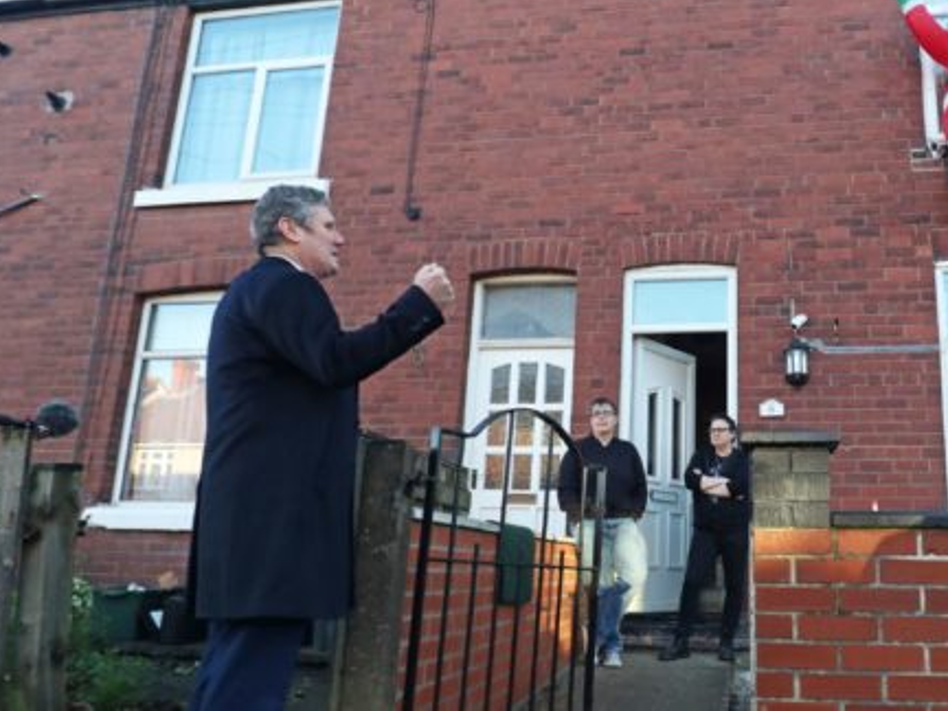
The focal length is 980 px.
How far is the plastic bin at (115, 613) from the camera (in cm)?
551.0
